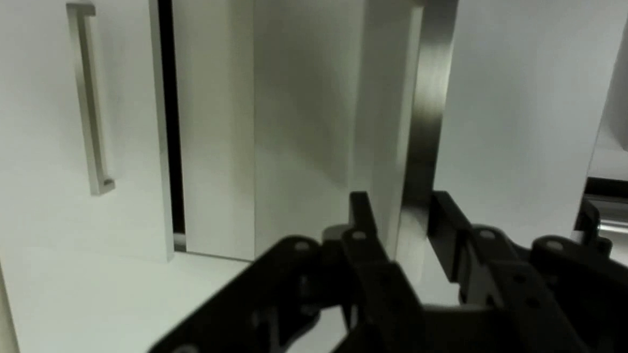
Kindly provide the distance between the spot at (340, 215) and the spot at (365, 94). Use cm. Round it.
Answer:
About 7 cm apart.
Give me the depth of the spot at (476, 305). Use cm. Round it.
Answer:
11 cm from the camera.
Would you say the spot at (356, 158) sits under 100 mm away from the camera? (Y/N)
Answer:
N
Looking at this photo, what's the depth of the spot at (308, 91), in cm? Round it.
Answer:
Roughly 20 cm.
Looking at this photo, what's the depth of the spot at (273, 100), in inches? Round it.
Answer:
8 in or so.
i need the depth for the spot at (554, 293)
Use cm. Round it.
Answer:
The depth is 12 cm.
